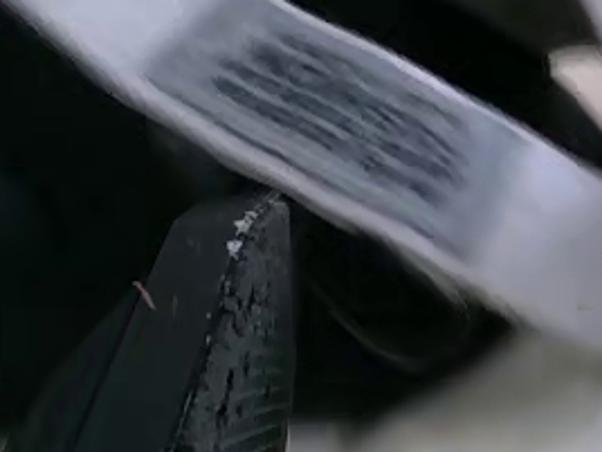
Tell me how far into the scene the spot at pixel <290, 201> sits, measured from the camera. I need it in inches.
4.4 in
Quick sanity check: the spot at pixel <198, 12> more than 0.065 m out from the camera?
Yes
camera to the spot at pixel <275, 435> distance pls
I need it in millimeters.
85 mm
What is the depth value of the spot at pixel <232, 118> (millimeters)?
107 mm
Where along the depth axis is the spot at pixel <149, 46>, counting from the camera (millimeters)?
111 mm
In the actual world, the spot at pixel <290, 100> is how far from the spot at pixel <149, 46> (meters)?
0.019 m
